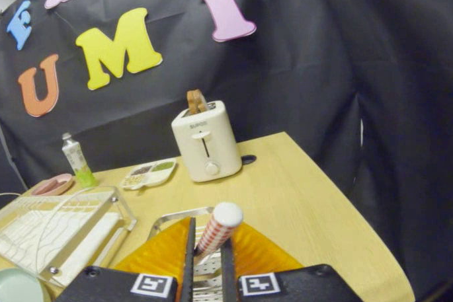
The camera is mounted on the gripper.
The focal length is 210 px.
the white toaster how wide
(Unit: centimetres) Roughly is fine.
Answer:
roughly 12 cm
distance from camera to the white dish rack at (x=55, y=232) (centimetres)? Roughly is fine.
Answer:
roughly 33 cm
